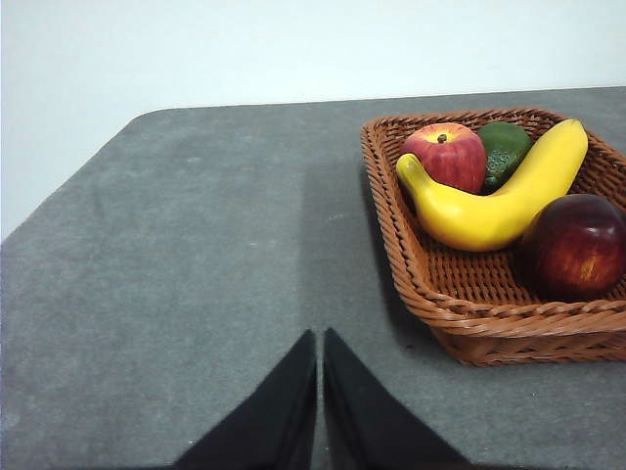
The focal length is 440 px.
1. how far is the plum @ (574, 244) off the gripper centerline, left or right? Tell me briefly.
For the plum @ (574, 244): 6 inches to the right.
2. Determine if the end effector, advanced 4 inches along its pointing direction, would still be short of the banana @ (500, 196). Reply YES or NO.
YES
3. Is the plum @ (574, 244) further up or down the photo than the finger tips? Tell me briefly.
The plum @ (574, 244) is further up in the photo.
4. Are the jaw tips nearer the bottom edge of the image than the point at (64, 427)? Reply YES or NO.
NO.
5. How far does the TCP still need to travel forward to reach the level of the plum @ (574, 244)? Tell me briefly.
5 inches.
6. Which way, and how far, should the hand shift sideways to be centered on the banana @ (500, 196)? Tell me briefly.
Something like 5 inches to the right.
